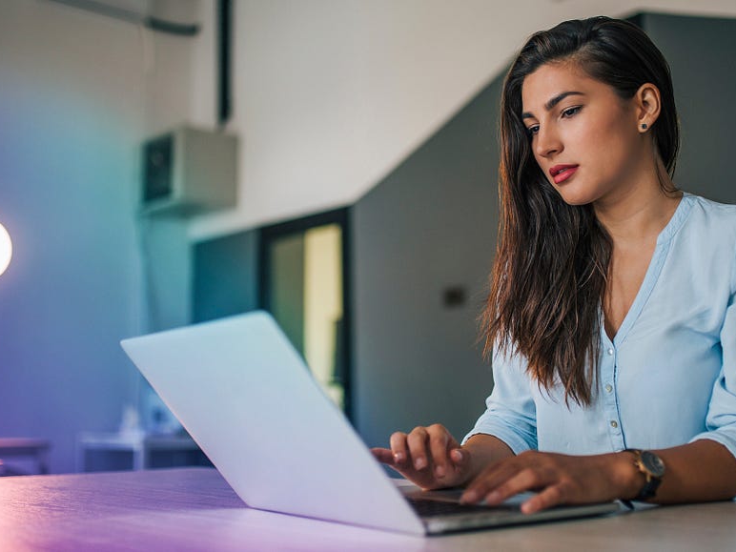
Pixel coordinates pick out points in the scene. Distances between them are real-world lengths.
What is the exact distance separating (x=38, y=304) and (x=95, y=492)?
4108 mm

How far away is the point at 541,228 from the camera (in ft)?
5.10

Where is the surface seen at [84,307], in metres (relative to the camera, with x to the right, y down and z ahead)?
(-1.71, 0.19, 5.09)

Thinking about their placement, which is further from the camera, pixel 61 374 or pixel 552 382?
pixel 61 374

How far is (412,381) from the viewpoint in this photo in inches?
159

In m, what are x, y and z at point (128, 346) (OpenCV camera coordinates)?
(-0.26, 0.08, 0.92)

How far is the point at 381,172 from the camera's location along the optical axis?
430cm

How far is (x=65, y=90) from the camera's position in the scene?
5161 mm

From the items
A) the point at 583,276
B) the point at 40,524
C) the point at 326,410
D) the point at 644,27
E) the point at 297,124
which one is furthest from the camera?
the point at 297,124

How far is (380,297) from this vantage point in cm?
423

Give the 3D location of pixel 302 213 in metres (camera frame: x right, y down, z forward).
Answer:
(-0.37, -0.35, 4.74)

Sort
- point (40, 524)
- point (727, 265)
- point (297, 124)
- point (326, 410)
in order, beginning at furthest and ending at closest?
point (297, 124)
point (727, 265)
point (40, 524)
point (326, 410)

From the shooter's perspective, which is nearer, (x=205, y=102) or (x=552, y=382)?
(x=552, y=382)

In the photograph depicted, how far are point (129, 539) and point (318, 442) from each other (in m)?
0.18

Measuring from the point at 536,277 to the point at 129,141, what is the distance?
4.41 metres

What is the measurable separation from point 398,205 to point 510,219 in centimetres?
256

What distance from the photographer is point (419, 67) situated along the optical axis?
4.15 m

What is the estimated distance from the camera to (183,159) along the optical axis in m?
5.03

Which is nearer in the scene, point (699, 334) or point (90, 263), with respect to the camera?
point (699, 334)

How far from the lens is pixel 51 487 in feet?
3.87

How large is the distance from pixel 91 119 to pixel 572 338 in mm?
4525

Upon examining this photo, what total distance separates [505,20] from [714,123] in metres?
1.12

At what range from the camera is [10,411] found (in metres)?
4.73
